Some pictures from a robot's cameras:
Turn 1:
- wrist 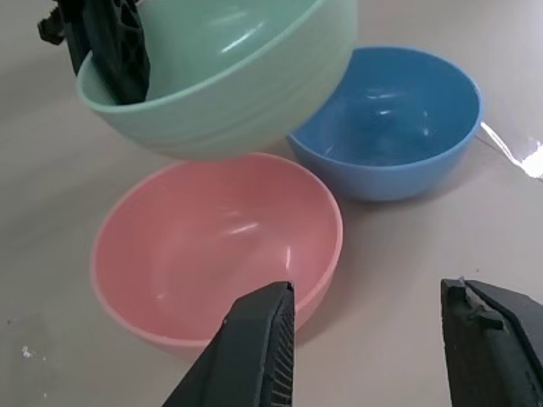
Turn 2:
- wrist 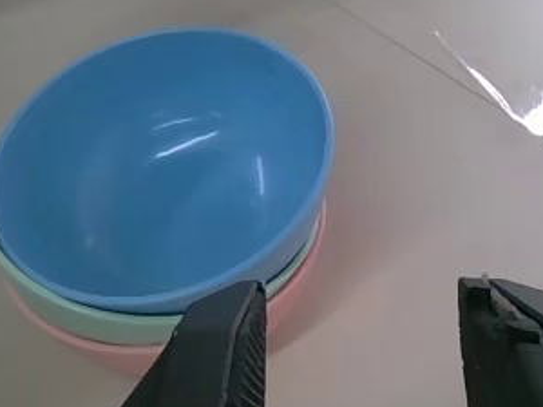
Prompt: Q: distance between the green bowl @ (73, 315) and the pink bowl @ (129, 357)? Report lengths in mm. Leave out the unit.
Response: 33

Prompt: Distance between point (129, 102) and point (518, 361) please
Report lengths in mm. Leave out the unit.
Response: 269

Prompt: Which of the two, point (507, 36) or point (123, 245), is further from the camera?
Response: point (507, 36)

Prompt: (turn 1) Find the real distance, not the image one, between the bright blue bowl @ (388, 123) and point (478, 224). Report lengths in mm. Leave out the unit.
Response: 101

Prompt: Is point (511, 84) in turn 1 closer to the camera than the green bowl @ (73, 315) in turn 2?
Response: No.

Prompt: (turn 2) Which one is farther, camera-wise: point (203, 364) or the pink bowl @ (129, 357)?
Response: pink bowl @ (129, 357)

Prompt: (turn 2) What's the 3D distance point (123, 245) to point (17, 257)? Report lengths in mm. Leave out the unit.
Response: 60

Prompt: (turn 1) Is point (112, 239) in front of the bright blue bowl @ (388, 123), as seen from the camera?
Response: Yes.

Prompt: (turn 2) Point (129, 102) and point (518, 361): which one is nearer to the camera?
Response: point (518, 361)

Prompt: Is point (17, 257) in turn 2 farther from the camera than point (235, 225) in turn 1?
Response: No.

